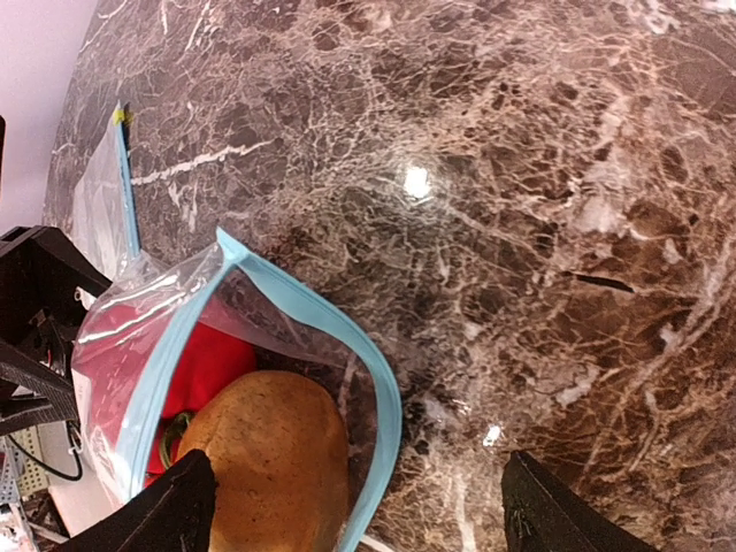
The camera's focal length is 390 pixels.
Question: What depth would a depth sensor at the camera report for the point at [189, 105]?
Answer: 0.213 m

Question: So how far away from us is the point at [514, 212] in this picture?
Answer: 0.111 m

Question: Distance of the point at [514, 212] relative to the point at [159, 495]?
Answer: 0.119 m

Question: what's the real distance the point at [384, 366] to the point at [223, 73]
Answer: 0.179 m

Question: What's the depth to the point at [587, 183]?
Answer: 0.098 m

Question: I'd like the distance from the camera to the point at [384, 366].
Answer: 0.133 m

Question: How far does the camera sit from the point at [122, 122]?
Answer: 0.274 m

